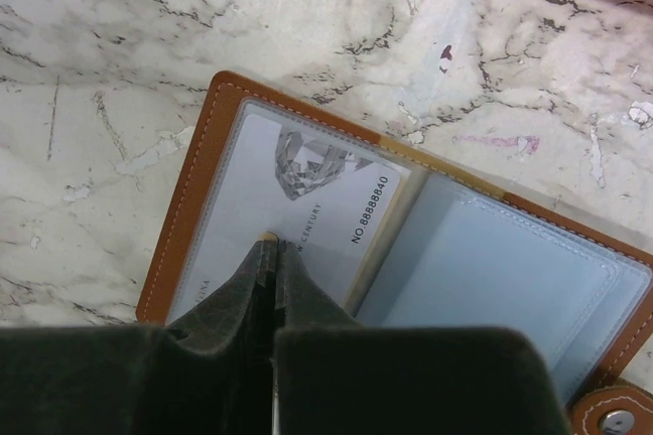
Operator: are my fingertips left of the brown card holder seen at (604,395)? True or false?
Robot: True.
Operator: Using the silvery-white card seen at (307,185) as the origin, is the brown card holder seen at (604,395) up or down along the image's vertical axis?
Robot: down
Operator: Pretend the robot grabs the silvery-white card seen at (307,185) and brings it to the brown card holder seen at (604,395). Does the gripper carry it left or right in the frame?
Robot: right
